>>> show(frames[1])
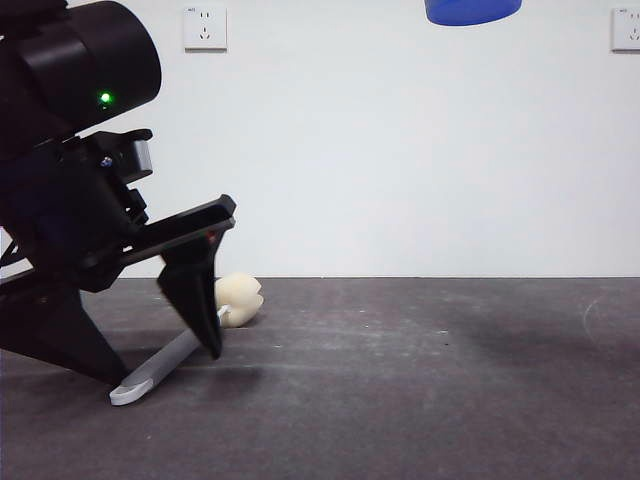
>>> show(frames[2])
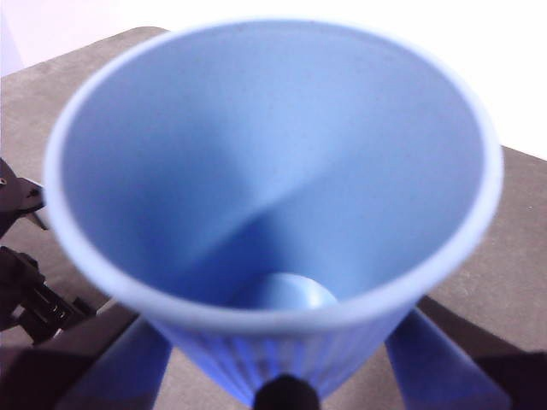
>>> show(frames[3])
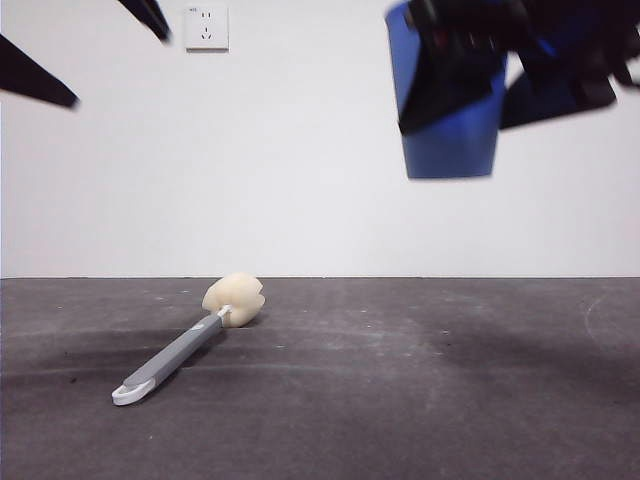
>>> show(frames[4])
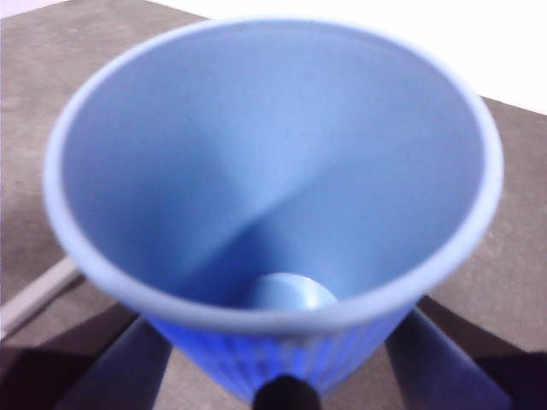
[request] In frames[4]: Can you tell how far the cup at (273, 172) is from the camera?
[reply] ~4.8 in
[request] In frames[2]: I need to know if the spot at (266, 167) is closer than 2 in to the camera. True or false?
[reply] False
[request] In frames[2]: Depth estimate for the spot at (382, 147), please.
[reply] ~3.9 in
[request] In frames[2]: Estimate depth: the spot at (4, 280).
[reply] ~12.7 in
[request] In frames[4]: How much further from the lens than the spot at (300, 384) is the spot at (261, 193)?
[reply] ~2.1 in
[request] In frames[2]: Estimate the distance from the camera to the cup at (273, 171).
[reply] ~4.8 in
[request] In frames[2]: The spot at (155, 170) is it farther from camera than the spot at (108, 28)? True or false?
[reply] False
